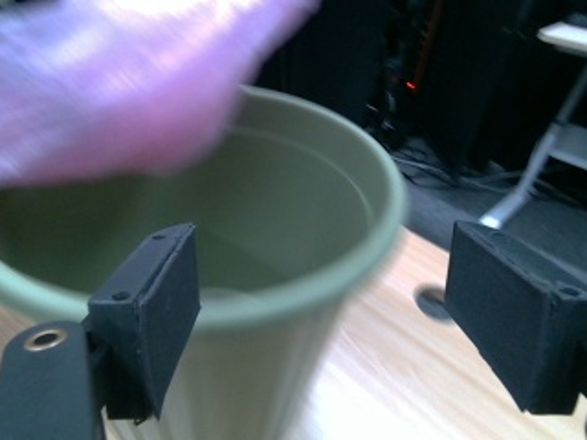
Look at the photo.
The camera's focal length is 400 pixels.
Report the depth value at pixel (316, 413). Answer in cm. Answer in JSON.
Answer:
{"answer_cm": 30.8}
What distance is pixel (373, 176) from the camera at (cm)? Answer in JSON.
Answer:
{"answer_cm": 24.1}
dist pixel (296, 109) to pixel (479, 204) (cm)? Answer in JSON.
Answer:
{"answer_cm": 170.6}
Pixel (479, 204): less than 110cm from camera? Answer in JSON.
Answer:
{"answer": false}
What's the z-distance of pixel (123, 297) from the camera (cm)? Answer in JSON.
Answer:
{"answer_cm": 6.8}
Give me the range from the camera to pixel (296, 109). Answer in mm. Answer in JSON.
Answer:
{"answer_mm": 281}
